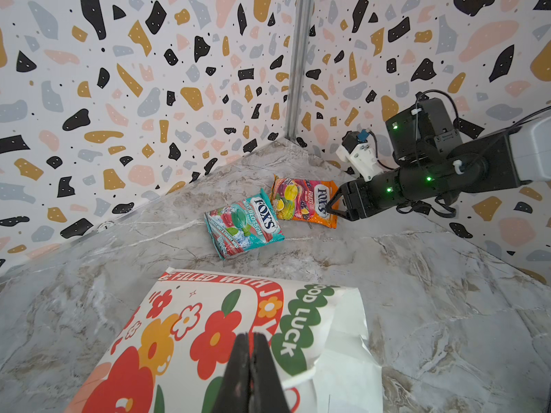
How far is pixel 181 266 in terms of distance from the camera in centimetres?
43.5

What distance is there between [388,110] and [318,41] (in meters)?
0.253

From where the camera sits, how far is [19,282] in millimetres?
382

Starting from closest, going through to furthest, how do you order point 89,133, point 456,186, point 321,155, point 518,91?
point 456,186 → point 89,133 → point 518,91 → point 321,155

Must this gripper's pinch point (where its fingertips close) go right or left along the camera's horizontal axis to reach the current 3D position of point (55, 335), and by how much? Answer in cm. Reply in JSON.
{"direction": "left", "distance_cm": 34.6}

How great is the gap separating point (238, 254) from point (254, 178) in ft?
0.771

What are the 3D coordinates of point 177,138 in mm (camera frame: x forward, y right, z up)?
(550, -242, 152)

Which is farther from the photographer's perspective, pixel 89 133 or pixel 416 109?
pixel 89 133

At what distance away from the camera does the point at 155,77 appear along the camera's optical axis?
0.455 m

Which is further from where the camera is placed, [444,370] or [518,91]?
[518,91]

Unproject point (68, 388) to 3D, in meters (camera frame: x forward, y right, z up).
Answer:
(0.288, -0.294, -0.241)

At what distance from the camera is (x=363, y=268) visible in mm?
466

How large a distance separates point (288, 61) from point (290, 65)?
1.4 centimetres

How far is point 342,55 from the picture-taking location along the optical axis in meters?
0.625

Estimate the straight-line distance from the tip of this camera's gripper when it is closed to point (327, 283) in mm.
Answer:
370

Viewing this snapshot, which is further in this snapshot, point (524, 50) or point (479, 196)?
point (479, 196)

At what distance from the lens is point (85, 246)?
1.465ft

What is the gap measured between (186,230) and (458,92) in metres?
0.616

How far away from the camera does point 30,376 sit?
0.291m

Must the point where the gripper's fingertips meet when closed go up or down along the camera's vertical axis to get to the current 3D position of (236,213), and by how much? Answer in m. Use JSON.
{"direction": "up", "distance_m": 0.040}

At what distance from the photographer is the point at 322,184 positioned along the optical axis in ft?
1.938

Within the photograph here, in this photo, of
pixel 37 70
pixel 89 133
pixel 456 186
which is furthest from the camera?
pixel 89 133

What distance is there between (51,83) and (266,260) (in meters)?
0.459

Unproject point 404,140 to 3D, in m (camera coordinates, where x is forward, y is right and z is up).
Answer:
(0.357, 0.184, 0.087)

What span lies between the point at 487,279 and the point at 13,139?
867mm

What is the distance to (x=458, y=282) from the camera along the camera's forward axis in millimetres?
463

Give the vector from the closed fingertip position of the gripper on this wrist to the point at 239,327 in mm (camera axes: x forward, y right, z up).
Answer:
(44, -13, -13)
